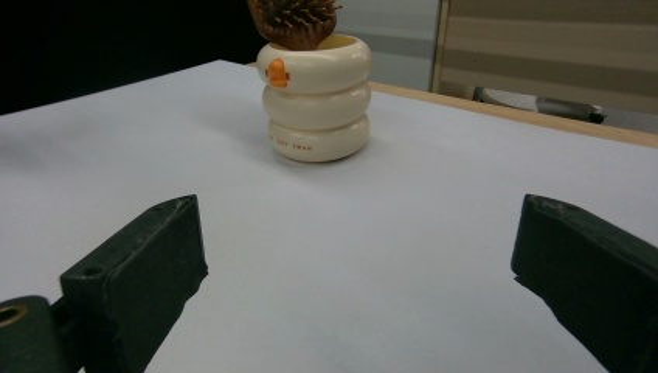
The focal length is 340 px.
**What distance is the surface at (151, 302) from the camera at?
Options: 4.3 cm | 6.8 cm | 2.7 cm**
6.8 cm

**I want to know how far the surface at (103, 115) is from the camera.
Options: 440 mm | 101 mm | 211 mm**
440 mm

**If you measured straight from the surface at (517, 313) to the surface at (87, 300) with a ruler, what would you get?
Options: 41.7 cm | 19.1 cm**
19.1 cm

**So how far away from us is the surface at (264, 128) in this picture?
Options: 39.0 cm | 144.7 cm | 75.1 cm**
39.0 cm

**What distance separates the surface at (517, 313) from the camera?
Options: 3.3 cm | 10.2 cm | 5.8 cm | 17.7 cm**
17.7 cm

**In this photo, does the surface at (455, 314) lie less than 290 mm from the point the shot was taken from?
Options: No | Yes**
Yes

